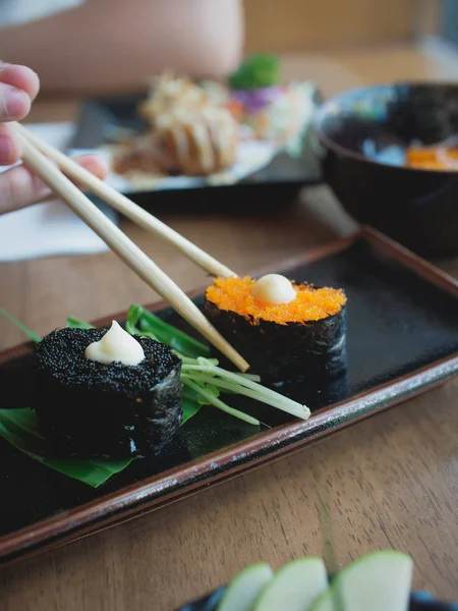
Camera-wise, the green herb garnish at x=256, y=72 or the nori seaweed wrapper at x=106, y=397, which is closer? nori seaweed wrapper
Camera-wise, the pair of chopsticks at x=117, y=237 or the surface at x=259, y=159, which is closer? pair of chopsticks at x=117, y=237
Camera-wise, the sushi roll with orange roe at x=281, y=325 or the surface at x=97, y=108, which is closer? sushi roll with orange roe at x=281, y=325
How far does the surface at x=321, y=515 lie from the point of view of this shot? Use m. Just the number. 0.306
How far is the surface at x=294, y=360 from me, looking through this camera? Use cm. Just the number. 33.1
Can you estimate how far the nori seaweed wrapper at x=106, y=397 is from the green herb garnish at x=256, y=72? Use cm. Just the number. 36.3
